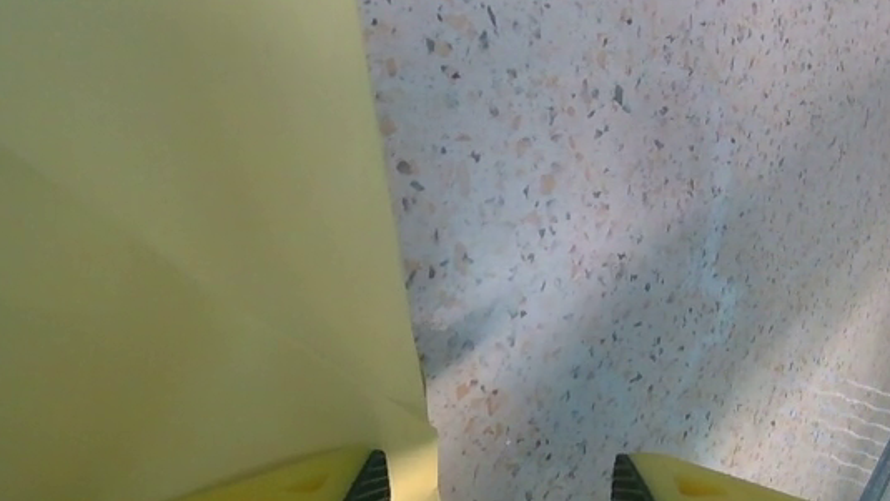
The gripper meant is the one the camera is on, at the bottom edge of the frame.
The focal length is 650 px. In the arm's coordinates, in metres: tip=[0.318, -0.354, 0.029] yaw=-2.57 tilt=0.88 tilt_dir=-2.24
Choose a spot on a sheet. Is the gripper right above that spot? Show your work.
Sheet: at (160, 263)
Where the gripper would land: (416, 439)
Error right in the image: about -0.037 m
Error up in the image: about 0.037 m
Image right, in the arm's axes = (cos(yaw), sin(yaw)) = (cos(-2.57), sin(-2.57)) = (-0.841, -0.541)
Image up, in the arm's axes = (-sin(yaw), cos(yaw)) = (0.541, -0.841)
Move = error right * image right + error up * image up = -0.037 * (-0.841, -0.541) + 0.037 * (0.541, -0.841) = (0.051, -0.011) m
New position = tip + move = (0.318, -0.354) + (0.051, -0.011) = (0.369, -0.365) m
Length of the move = sqrt(0.051^2 + (-0.011)^2) = 0.052 m
Lined up (within 0.02 m)? 0.052 >= 0.02, so no
